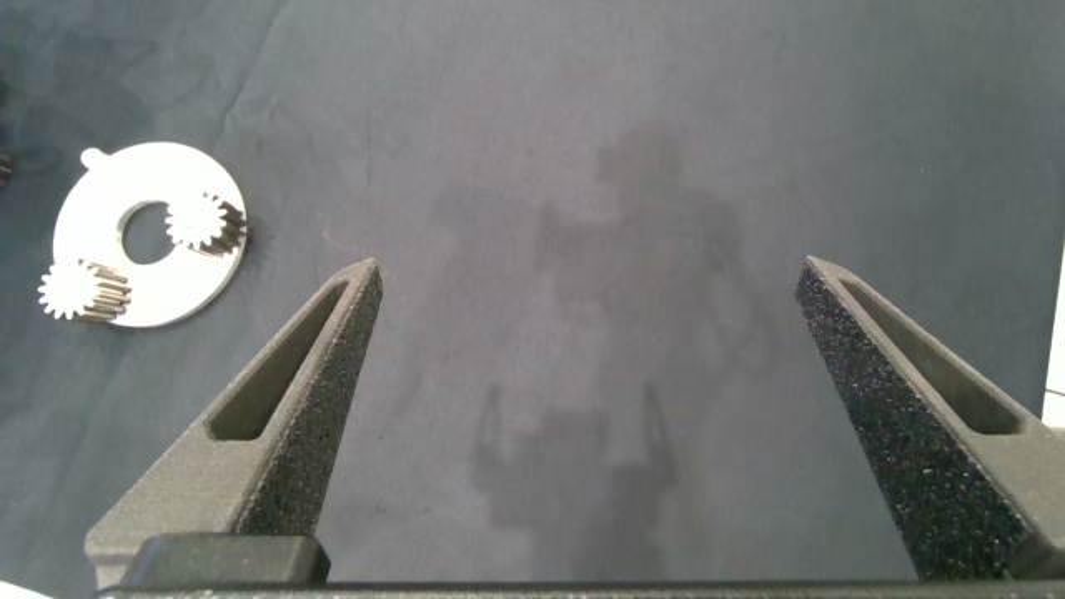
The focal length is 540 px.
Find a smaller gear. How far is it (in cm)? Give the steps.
Location: (84, 290)
Edge pixels: (84, 262), (84, 320)
Size in pixels = 320 - 262 = 58 px
Real size ≈ 3.8 cm
Depth = focal length · real size / size in pixels = 540 · 3.8 / 58 = 35.4 cm
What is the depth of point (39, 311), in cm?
39.5
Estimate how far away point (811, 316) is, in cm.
12.0
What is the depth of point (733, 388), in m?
0.368
